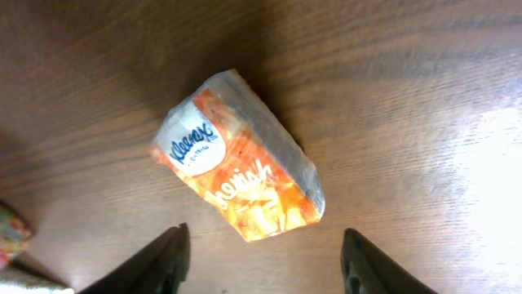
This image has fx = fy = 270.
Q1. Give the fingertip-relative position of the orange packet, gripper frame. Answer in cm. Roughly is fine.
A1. 1 to the left, 3 up, 2 forward

